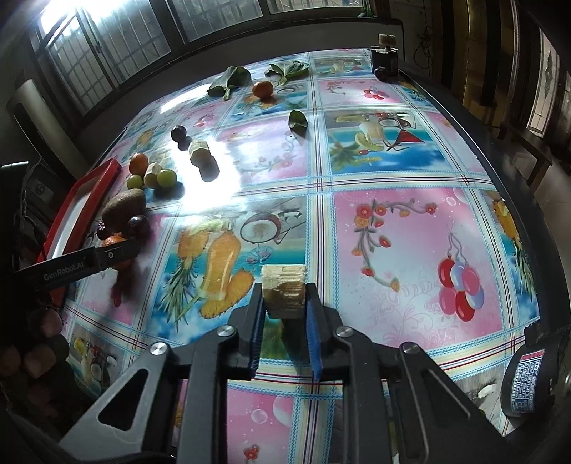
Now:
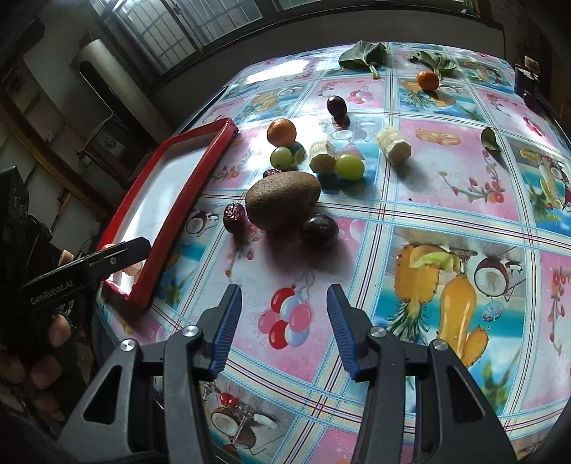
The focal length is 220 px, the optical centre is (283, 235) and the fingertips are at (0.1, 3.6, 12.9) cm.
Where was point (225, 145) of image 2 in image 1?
[110, 180]
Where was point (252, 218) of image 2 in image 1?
[105, 225]
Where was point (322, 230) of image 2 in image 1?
[132, 223]
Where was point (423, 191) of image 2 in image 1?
[215, 179]
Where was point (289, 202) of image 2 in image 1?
[121, 210]
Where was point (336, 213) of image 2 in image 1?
[156, 212]
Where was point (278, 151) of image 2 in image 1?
[131, 178]
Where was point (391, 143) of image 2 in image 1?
[191, 152]
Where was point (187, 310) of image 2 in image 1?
[81, 299]
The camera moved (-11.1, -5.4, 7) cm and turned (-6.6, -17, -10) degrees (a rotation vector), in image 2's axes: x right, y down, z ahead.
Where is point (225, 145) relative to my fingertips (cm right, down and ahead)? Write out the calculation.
Match in image 1: (110, 180)
Lens distortion: too large to triangulate
Estimated depth ≈ 29.7 cm
Right of the camera ≈ -8.5 cm
Down from the camera ≈ -13.2 cm
Offset = (right, down, depth) - fingertips = (-8.5, -13.2, 29.7) - (0.1, 3.6, 12.9) = (-8.6, -16.8, 16.8) cm
Between the fingers? no
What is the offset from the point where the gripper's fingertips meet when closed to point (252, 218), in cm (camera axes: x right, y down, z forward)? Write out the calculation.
Match in image 1: (105, 225)
Lens distortion: too large to triangulate
Estimated depth ≈ 16.9 cm
Right of the camera = (x - centre x) * depth / focal length = (252 - 283) * 16.9 / 220 = -2.4 cm
Down from the camera = (y - centre y) * depth / focal length = (218 - 235) * 16.9 / 220 = -1.3 cm
Offset = (right, down, depth) - fingertips = (-2.4, -1.3, 16.9) - (0.1, 3.6, 12.9) = (-2.5, -4.9, 4.0) cm
Between the fingers? no
